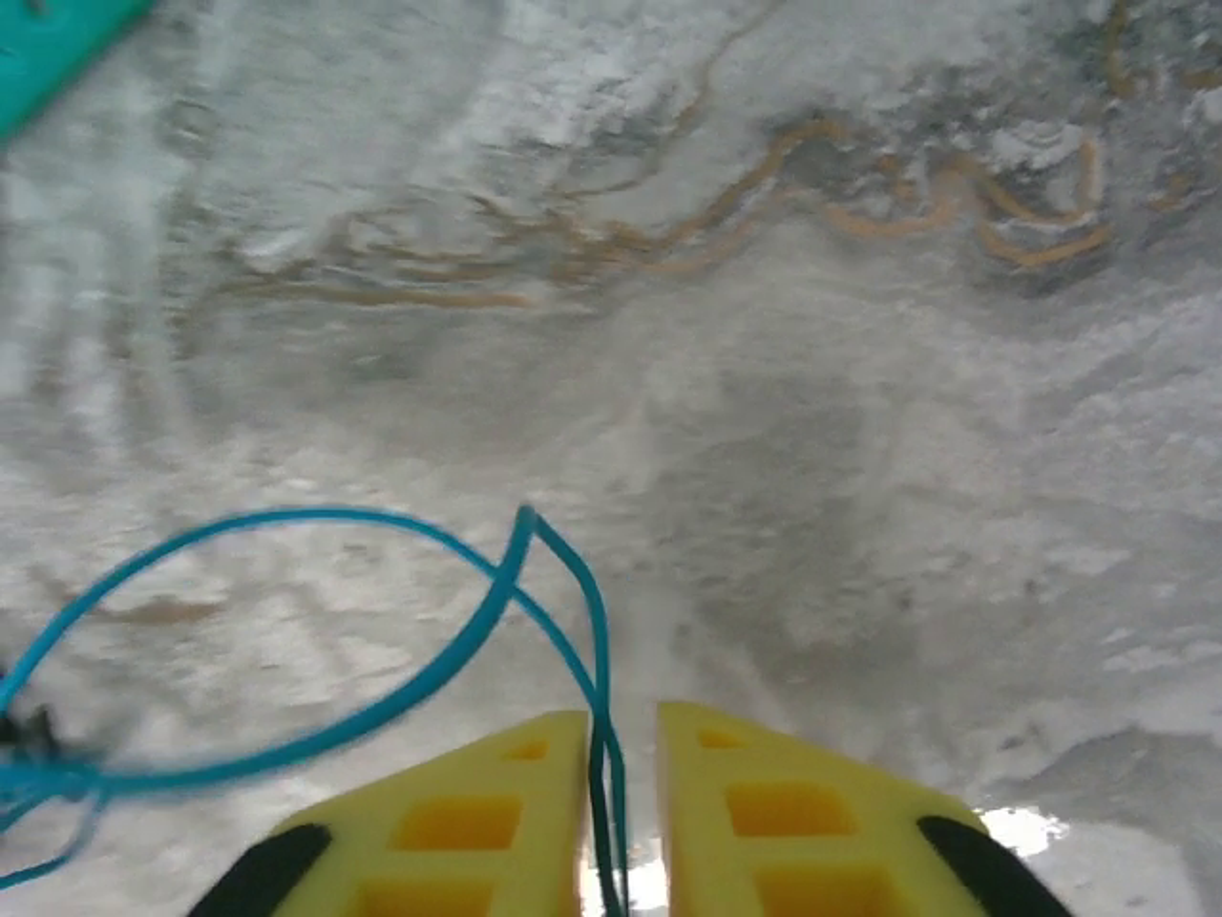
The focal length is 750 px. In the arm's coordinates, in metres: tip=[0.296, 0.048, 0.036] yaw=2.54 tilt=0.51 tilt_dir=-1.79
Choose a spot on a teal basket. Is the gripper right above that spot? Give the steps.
Teal basket: at (52, 39)
Going straight down, the gripper lands at: (651, 690)
Gap right in the picture: about -0.104 m
Gap up in the picture: about 0.112 m
Picture right, in the arm's axes = (cos(yaw), sin(yaw)) = (cos(2.54), sin(2.54)) = (-0.824, 0.566)
Picture up, in the arm's axes = (-sin(yaw), cos(yaw)) = (-0.566, -0.824)
Move = gap right * picture right + gap up * picture up = -0.104 * (-0.824, 0.566) + 0.112 * (-0.566, -0.824) = (0.022, -0.151) m
New position = tip + move = (0.296, 0.048) + (0.022, -0.151) = (0.318, -0.103) m
Distance to move = sqrt(0.022^2 + (-0.151)^2) = 0.153 m
Lined up (within 0.02 m)? 0.153 >= 0.02, so no
